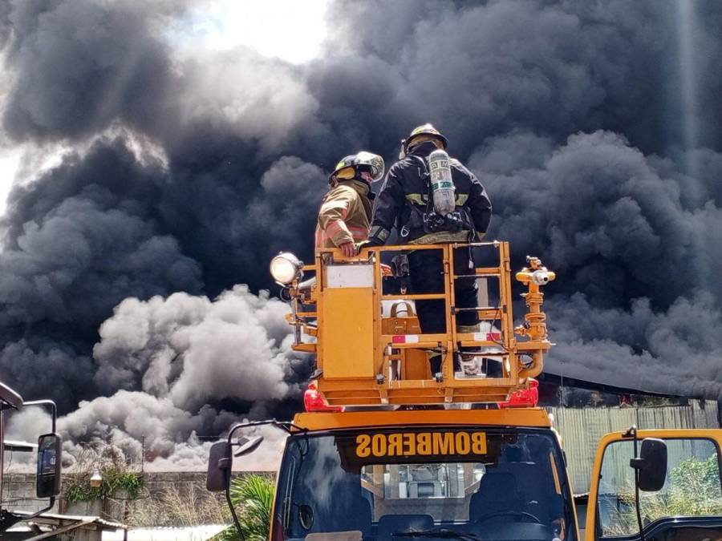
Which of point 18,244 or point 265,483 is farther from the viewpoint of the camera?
point 18,244

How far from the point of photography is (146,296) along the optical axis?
101ft

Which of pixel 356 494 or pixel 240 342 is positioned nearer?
pixel 356 494

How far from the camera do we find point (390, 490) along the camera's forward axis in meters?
4.28

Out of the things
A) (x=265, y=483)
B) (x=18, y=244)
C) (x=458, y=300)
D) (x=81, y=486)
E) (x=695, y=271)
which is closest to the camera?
(x=458, y=300)

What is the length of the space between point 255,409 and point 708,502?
24.5 m

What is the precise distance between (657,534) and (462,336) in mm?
1396

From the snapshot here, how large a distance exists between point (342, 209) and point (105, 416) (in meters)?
23.8

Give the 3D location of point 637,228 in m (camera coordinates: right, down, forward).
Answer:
(8.58, -1.32, 26.47)

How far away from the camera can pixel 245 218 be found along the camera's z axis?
102 ft

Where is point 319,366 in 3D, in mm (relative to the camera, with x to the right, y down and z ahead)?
(-203, 473, 4191)

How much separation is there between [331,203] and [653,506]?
2435 millimetres

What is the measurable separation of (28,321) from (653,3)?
24.7m

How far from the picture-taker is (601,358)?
76.6 feet

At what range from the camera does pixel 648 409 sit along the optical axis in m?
15.6

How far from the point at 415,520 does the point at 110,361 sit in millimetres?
26612

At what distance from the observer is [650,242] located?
1047 inches

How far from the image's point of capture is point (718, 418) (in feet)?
54.4

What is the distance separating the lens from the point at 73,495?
14.7 meters

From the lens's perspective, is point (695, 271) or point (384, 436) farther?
point (695, 271)

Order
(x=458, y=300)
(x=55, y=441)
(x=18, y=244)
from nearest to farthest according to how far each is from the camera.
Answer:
(x=55, y=441)
(x=458, y=300)
(x=18, y=244)

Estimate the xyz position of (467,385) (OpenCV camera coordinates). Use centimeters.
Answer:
(53, 57, 421)

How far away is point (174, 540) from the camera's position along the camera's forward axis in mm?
11164
